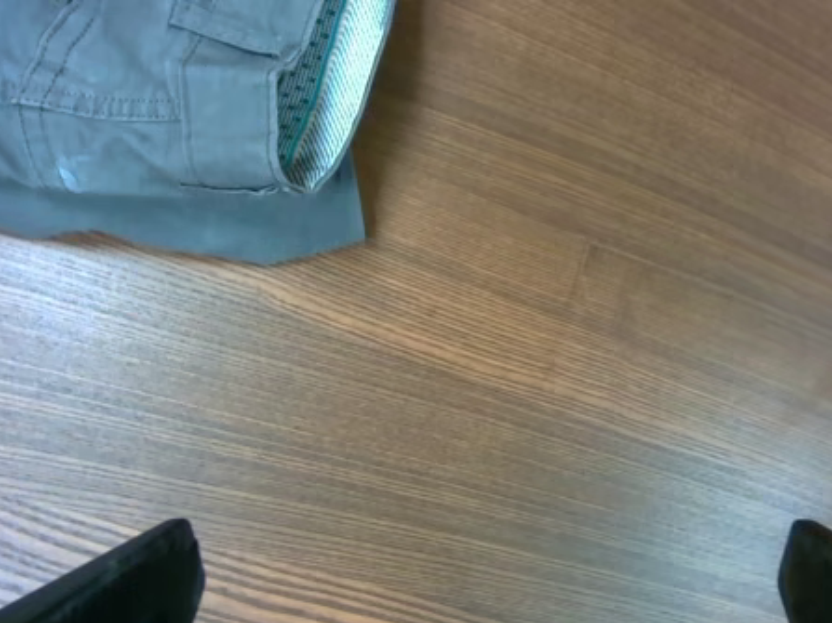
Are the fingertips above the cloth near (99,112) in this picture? No.
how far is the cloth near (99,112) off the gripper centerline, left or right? 15.3 centimeters to the left.
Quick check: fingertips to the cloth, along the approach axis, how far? 17.5 centimeters.
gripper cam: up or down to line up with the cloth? Up.
